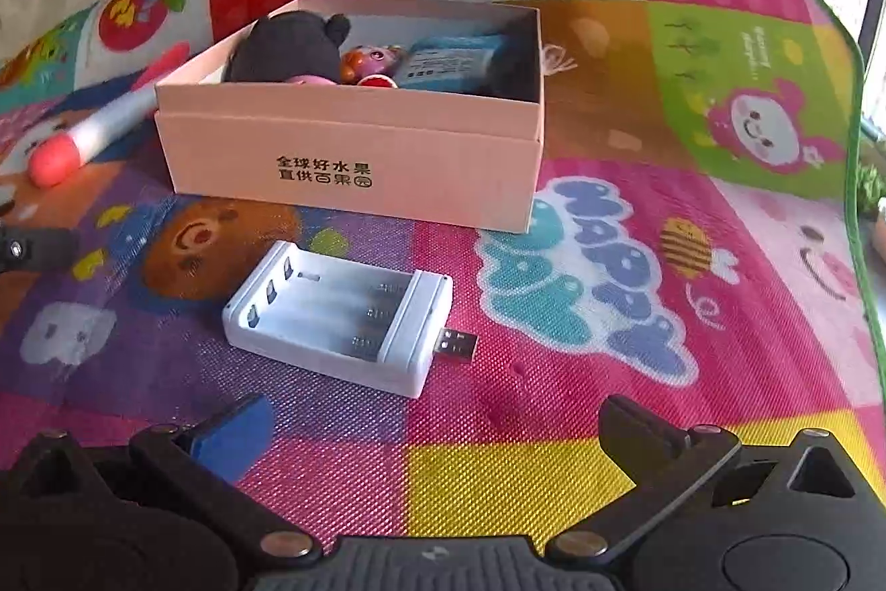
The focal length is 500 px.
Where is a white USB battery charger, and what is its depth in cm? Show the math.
Pixel: (339, 326)
Edge pixels: (238, 289), (474, 348)
Size in pixels = sqrt((474 - 238)^2 + (348 - 289)^2) = 243 px
Actual size: about 9.1 cm
Depth = focal length * actual size / size in pixels = 500 * 9.1 / 243 = 18.7 cm
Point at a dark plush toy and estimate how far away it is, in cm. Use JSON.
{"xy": [286, 50], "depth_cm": 26.5}
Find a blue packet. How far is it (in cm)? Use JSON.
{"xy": [446, 60], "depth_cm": 29.8}
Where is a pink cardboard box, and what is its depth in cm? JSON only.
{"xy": [354, 155], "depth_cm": 22.7}
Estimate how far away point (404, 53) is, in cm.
35.4
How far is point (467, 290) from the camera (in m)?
0.21
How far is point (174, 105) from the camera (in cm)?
22.4
